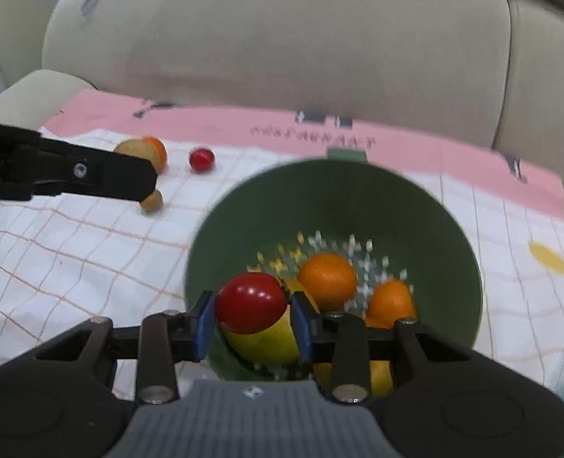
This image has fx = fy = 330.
Prompt: distance camera the point at (371, 67)
[A] 0.42 meters
[B] 0.26 meters
Response: A

Prompt: Measure how far the point at (469, 293) and the point at (406, 41) are from each other.
[A] 0.37 meters
[B] 0.57 meters
Response: A

Prompt: Range to the point at (507, 310)?
[A] 0.45 meters
[B] 0.14 meters
[C] 0.08 meters
[D] 0.25 meters
Response: D

